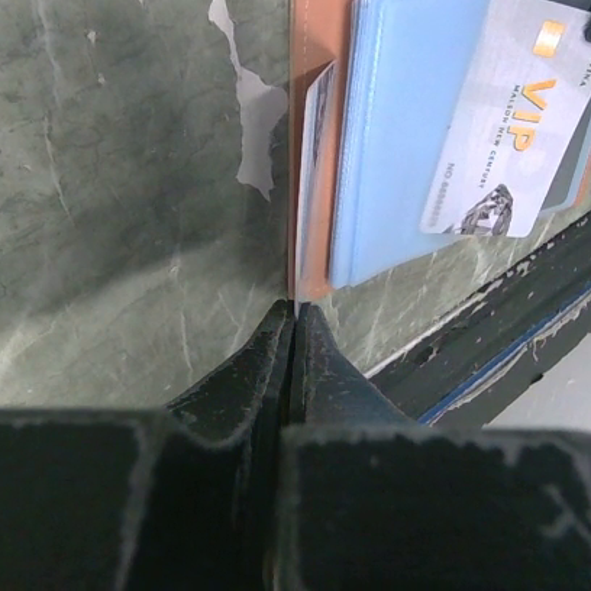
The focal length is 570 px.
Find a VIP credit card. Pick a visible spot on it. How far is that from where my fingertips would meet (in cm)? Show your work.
Where the fingertips would meet: at (328, 319), depth ≈ 14.9 cm
VIP credit card: at (535, 73), depth ≈ 19.3 cm
Forward = object depth - fingertip depth = 19.3 - 14.9 = 4.4 cm
Right of the fingertips ≈ 7.1 cm
Down from the fingertips ≈ -7.8 cm
Straight-line distance = sqrt(forward^2 + right^2 + down^2) = sqrt(4.4^2 + 7.1^2 + (-7.8)^2) = 11.4 cm
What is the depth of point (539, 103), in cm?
20.2
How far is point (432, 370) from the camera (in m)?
0.278
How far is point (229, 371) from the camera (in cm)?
9.6
